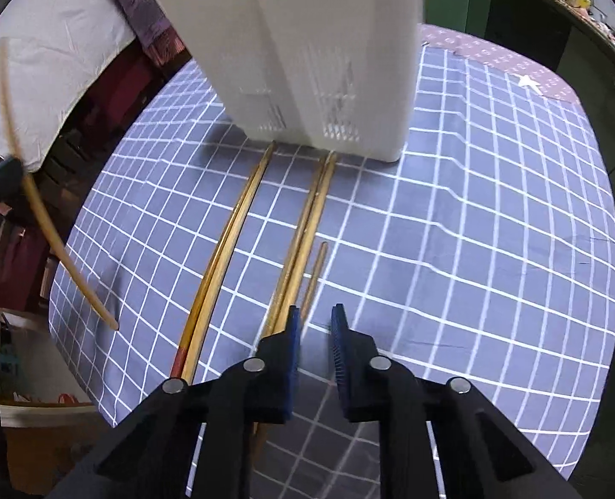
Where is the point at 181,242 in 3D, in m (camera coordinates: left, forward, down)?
(0.101, 0.192, -0.006)

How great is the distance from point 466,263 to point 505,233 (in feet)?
0.134

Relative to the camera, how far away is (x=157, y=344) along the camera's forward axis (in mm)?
168

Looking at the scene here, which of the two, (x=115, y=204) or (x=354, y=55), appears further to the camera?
(x=115, y=204)

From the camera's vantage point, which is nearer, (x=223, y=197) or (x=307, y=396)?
(x=307, y=396)

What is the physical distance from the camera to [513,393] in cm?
10.7

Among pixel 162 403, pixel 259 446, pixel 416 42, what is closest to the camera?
pixel 162 403

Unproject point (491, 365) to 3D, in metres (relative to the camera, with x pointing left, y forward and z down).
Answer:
(-0.111, 0.118, 0.070)

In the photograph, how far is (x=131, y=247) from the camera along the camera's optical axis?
0.206 meters

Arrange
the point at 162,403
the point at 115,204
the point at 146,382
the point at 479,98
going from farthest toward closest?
the point at 115,204 → the point at 479,98 → the point at 146,382 → the point at 162,403

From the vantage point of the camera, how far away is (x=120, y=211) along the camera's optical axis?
228mm

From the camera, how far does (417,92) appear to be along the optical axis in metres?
0.195

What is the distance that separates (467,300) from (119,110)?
1438 millimetres

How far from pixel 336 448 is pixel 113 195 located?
329 millimetres

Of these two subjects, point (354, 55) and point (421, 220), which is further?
point (421, 220)

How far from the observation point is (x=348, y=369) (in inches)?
3.19

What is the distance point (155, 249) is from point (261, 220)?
101mm

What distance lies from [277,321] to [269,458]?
3.71 inches

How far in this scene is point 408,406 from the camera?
0.195 feet

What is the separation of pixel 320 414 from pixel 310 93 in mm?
189

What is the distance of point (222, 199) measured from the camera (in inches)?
7.73

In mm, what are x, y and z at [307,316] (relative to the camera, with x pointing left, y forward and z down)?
(0, 153, 40)

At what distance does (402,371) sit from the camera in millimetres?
75
